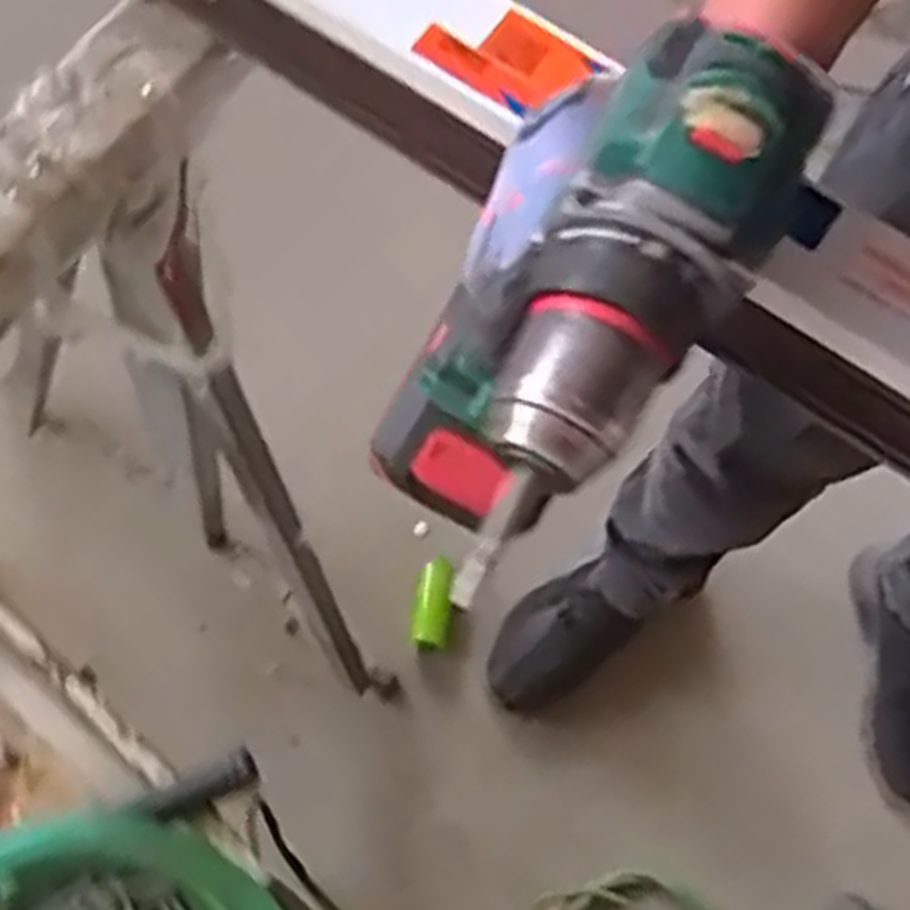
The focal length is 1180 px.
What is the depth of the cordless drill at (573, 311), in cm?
38.8
